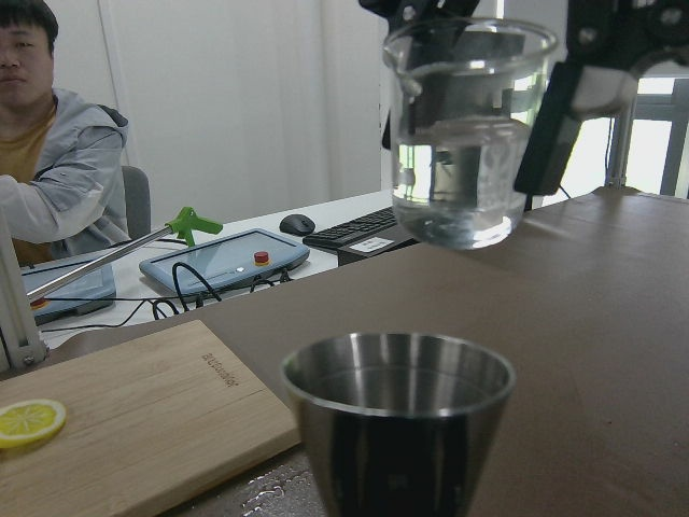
Prompt: Can you tell me whether the spot at (x=24, y=87) or the spot at (x=212, y=19) is closer to the camera?
Response: the spot at (x=24, y=87)

Prompt: Can you tell me whether the spot at (x=563, y=298) or the spot at (x=323, y=249) is closer to the camera?
Response: the spot at (x=563, y=298)

Prompt: Can you tell me whether the spot at (x=115, y=26) or the spot at (x=459, y=484) is closer to the camera?
Response: the spot at (x=459, y=484)

Prompt: What's the depth of the spot at (x=340, y=40) in this frame? In cm, please. Roughly is fine. Write numbers in words.
Response: two hundred thirty-five centimetres

